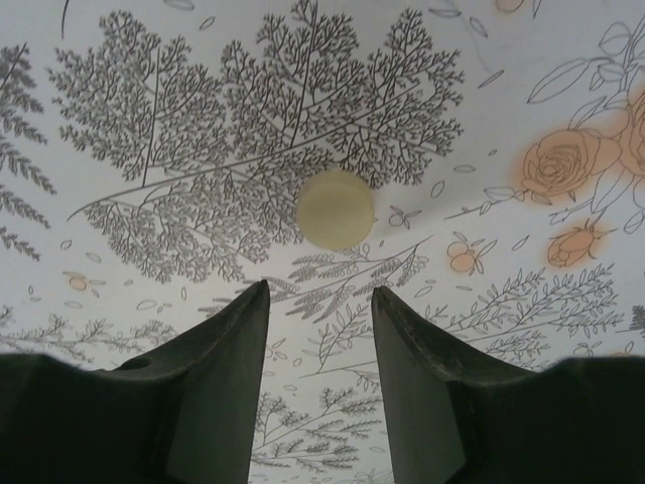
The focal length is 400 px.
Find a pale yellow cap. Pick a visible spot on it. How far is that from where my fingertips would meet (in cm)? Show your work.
Where the fingertips would meet: at (319, 291), depth ≈ 14.9 cm
Pale yellow cap: at (335, 209), depth ≈ 14.7 cm
Forward = object depth − fingertip depth = 14.7 − 14.9 = -0.2 cm
Right of the fingertips ≈ 0.6 cm
Down from the fingertips ≈ -3.1 cm
Distance = √(forward² + right² + down²) = √((-0.2)² + 0.6² + (-3.1)²) = 3.2 cm
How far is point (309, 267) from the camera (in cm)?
17.5
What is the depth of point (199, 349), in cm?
8.3
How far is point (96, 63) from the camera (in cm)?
13.4
